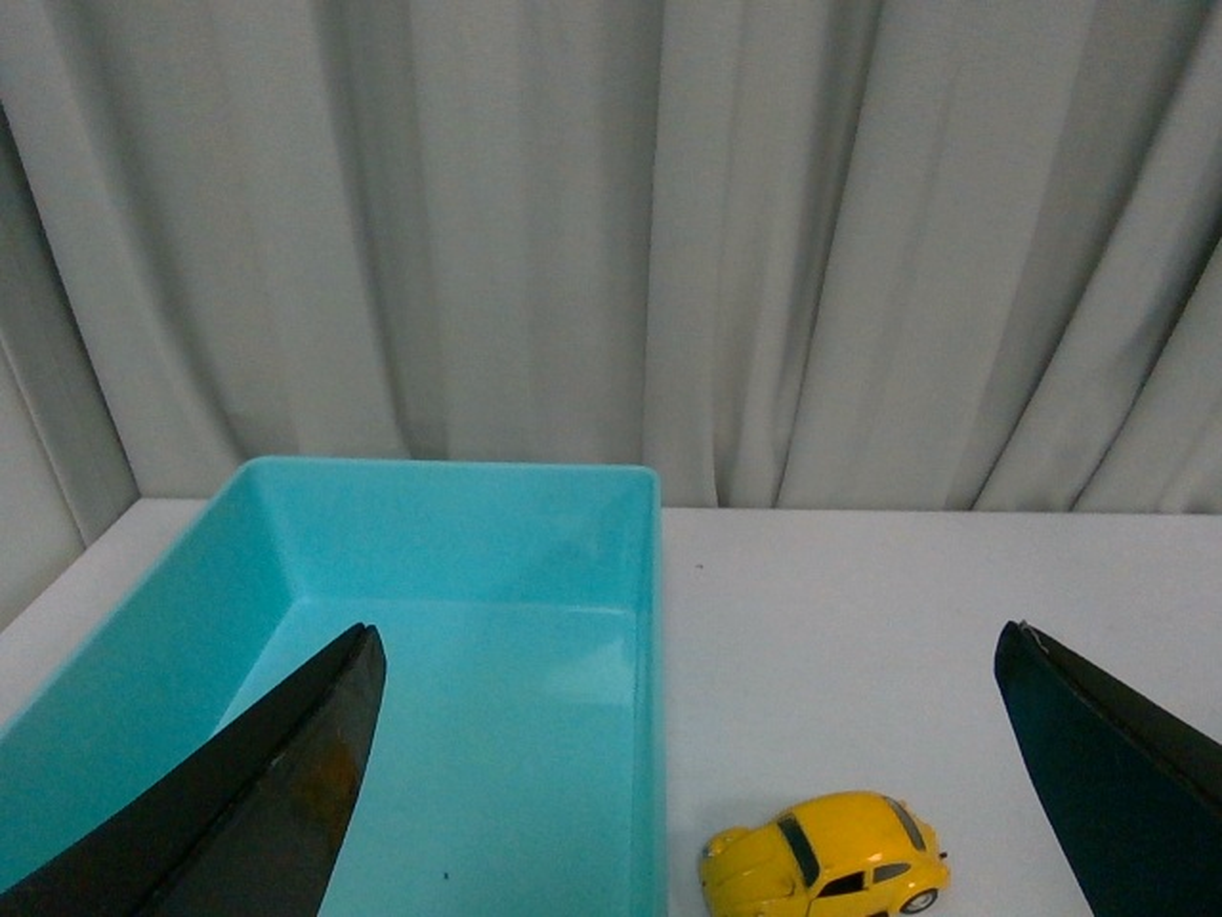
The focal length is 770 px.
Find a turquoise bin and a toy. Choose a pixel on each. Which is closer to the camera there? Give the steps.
Turquoise bin: at (531, 839), depth ≈ 34.8 cm
Toy: at (842, 854), depth ≈ 29.7 cm
Comparison: 29.7 < 34.8
Closer: toy
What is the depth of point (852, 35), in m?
0.41
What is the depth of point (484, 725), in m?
0.40
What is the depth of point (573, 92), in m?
0.42
